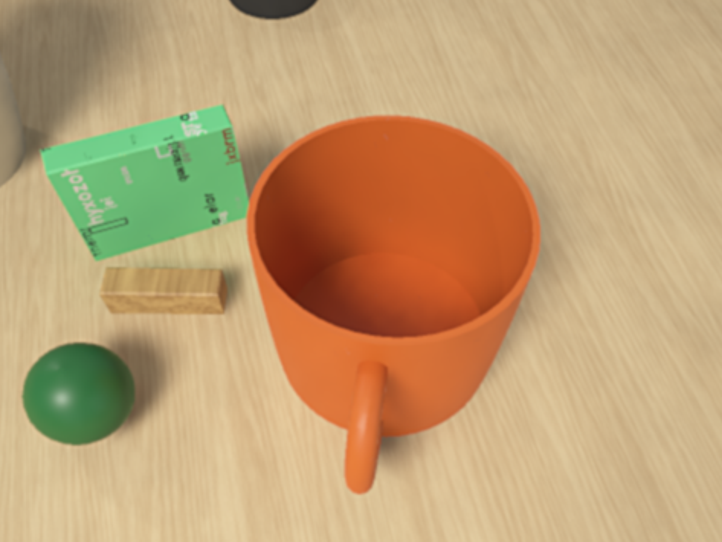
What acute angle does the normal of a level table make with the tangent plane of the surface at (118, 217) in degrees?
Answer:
Around 0 degrees.
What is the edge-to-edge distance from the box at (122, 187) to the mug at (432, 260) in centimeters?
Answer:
Around 4.4 cm.
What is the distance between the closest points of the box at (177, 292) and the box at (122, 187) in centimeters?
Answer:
Around 1.8 cm.
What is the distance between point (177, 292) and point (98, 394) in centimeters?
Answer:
Around 6.1 cm.
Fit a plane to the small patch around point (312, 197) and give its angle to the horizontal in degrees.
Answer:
Around 89 degrees.
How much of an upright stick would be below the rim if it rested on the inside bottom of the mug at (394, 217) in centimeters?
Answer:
Around 7.9 cm.
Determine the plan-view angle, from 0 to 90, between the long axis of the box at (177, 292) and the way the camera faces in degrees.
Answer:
Around 90 degrees.
